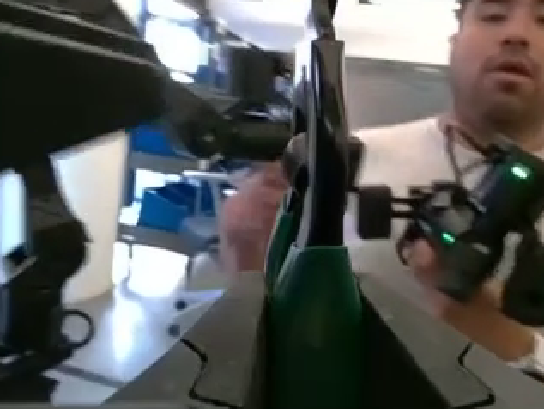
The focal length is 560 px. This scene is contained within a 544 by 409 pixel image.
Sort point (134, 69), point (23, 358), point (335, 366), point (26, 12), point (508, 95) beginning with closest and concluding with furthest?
1. point (335, 366)
2. point (134, 69)
3. point (26, 12)
4. point (23, 358)
5. point (508, 95)

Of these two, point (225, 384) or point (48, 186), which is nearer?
point (225, 384)

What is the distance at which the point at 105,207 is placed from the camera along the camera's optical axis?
10.574 feet

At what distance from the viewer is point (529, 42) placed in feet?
2.394

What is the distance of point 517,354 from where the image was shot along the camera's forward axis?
0.530 m

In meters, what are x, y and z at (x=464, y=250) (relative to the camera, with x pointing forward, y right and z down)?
(0.516, 0.176, 0.042)

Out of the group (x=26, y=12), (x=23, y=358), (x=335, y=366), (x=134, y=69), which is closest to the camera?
(x=335, y=366)

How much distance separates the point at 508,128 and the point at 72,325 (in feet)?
2.003

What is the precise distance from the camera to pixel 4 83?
0.317 feet

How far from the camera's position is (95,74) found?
0.103 meters

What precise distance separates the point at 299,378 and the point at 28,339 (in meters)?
0.541

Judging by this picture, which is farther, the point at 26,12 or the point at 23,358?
the point at 23,358

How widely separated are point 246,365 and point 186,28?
195.12 inches

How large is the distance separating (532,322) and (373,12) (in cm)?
457.6

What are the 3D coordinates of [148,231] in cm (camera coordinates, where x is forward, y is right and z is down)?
(356.7, -80.2, 17.1)

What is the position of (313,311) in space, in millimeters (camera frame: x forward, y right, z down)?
(85, 6, 16)

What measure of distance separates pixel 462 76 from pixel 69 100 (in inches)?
29.98

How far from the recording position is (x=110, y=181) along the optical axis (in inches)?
128.09

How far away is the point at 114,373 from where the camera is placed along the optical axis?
2.293m

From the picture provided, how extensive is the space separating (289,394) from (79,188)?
316.5cm

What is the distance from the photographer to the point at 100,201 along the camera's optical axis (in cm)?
318.4

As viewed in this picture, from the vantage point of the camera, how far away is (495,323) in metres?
0.519

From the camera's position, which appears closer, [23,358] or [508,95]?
[23,358]
